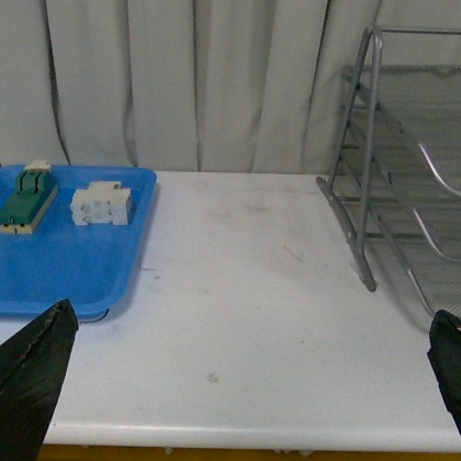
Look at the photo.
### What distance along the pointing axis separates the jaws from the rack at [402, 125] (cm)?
33.0 cm.

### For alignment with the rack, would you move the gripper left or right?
Right.

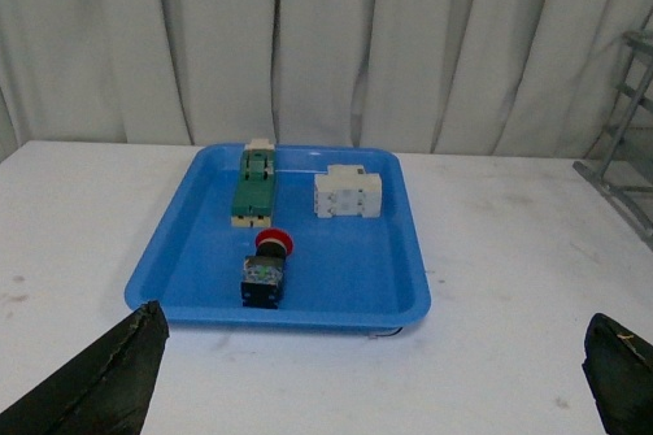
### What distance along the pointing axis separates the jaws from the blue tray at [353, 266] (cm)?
34.5 cm.

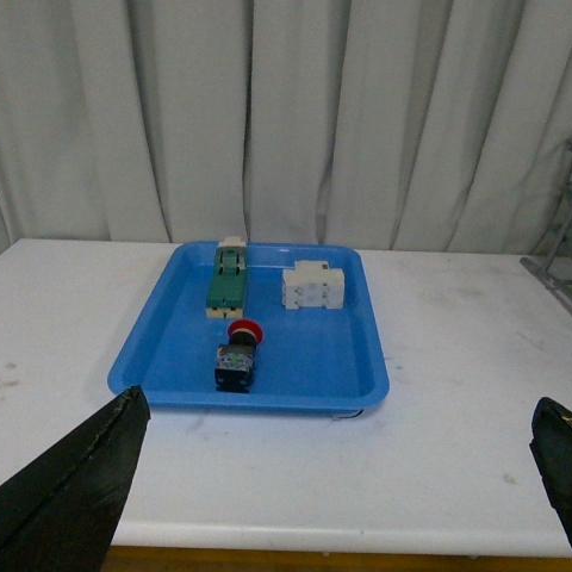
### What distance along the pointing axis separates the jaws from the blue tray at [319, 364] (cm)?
32.8 cm.

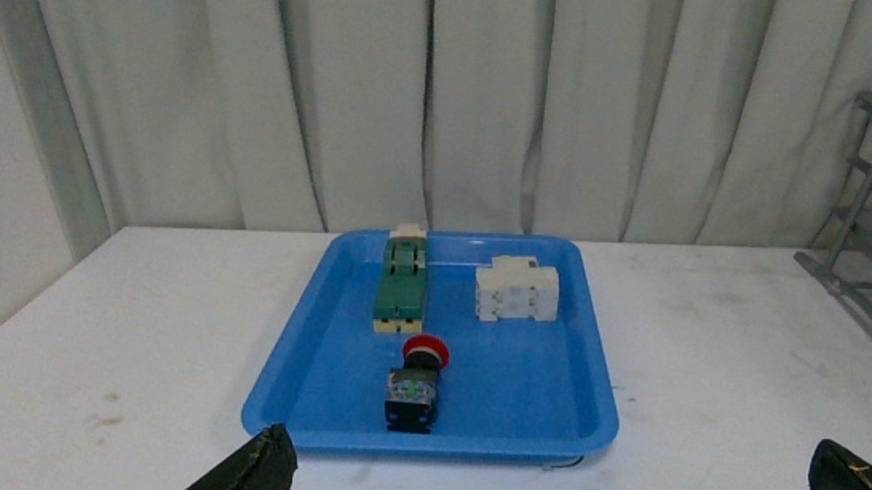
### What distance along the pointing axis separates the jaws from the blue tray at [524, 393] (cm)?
33.0 cm.

